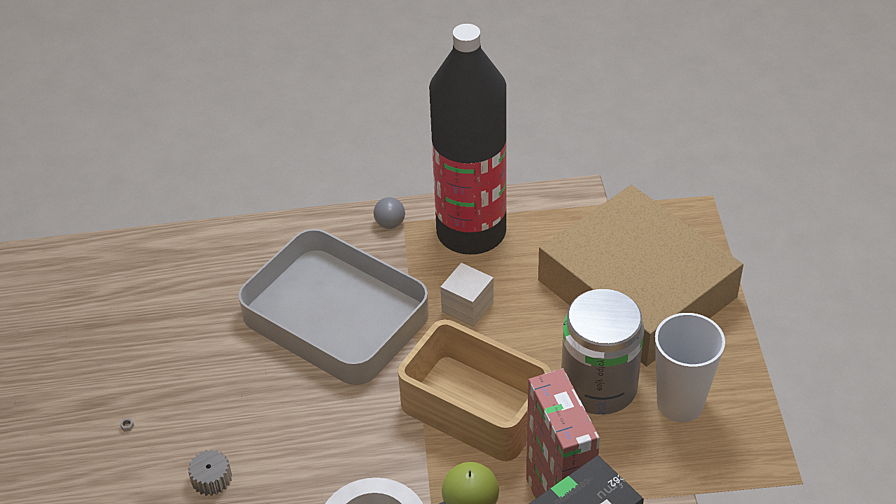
<question>What is the real-world size of the cup at its longest?</question>
<answer>Roughly 0.12 meters at its longest.</answer>
<question>Planning a pinch grasp on the cup: how wide is it?</question>
<answer>It's about 0.06 meters across.</answer>
<question>How wide is the gear where the fingers would close on it?</question>
<answer>Around 0.04 meters, I'd say.</answer>
<question>If you stretched a string from the ball near (389,213) straight to the nut near (125,422), how long would it be?</question>
<answer>Approximately 0.41 meters.</answer>
